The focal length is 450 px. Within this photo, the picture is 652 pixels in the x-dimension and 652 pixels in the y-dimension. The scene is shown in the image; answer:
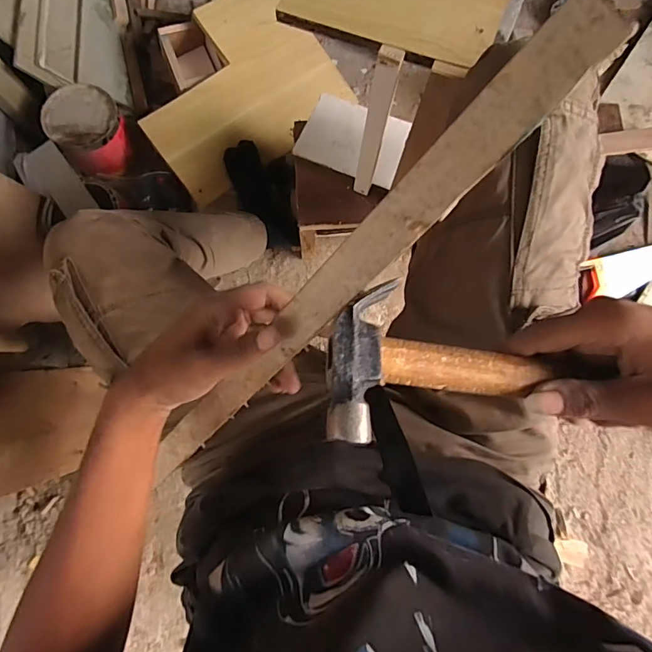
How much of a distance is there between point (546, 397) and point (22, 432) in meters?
0.76

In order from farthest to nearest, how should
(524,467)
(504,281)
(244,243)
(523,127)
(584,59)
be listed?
(244,243), (524,467), (504,281), (523,127), (584,59)

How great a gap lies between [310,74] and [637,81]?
2.770 ft

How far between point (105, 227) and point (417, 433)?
443mm

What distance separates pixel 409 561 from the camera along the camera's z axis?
1.082 ft

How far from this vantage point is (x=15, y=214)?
2.618 ft

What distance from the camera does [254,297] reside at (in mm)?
337

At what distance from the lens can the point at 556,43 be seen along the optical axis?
0.17m

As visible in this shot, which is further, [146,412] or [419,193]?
[146,412]

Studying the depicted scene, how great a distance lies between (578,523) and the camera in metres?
0.99

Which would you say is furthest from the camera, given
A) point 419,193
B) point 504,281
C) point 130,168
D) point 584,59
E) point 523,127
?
point 130,168

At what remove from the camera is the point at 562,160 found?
352 millimetres

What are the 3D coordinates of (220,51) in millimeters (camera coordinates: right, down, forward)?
(-243, -638, 940)

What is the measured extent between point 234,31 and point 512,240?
2.996ft

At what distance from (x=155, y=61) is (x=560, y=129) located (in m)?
1.08

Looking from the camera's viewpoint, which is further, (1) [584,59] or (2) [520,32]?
(2) [520,32]

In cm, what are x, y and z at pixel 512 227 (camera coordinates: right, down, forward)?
(15.7, -8.7, 37.2)

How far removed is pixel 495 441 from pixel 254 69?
94.1cm

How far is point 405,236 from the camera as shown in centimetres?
23.8

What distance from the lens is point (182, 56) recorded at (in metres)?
0.95

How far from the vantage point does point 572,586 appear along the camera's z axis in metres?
0.98

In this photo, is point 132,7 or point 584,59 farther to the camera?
point 132,7

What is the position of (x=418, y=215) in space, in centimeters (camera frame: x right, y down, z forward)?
(4.8, -6.0, 22.9)
